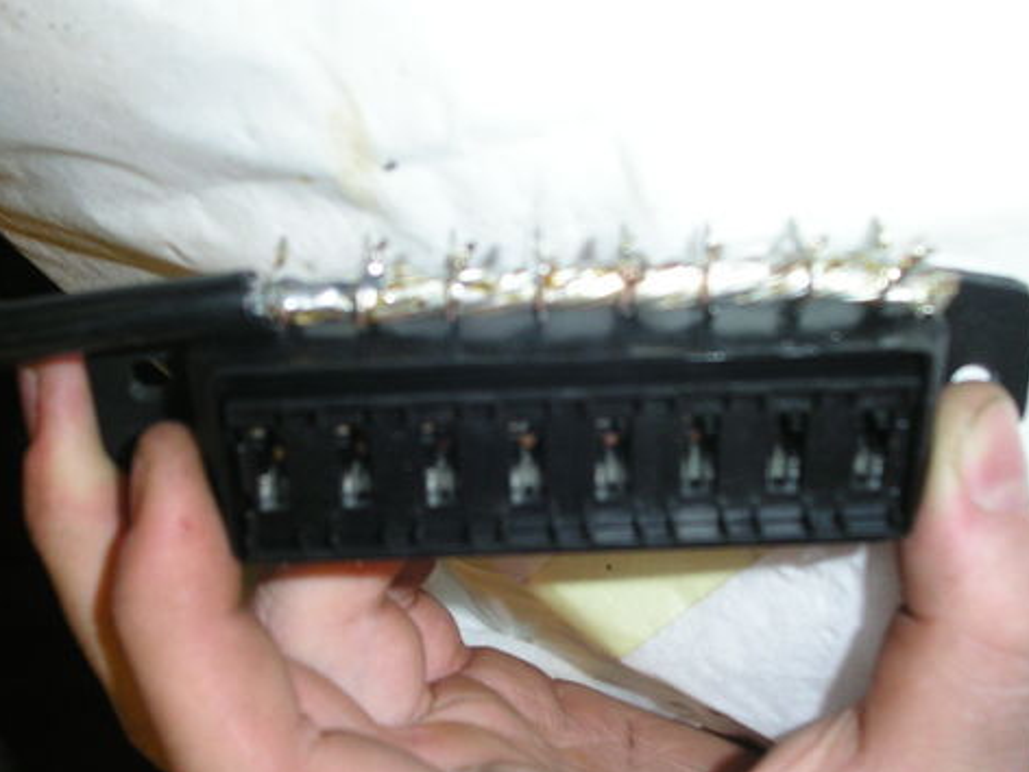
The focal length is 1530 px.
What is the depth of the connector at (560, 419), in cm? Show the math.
Edge pixels: (106, 442), (1028, 373)
Actual size ≈ 13.8 cm
Apparent size = √((1028 − 106)² + (442 − 373)²) = 925 px
Depth = focal length × actual size ÷ apparent size = 1530 × 13.8 ÷ 925 = 22.8 cm
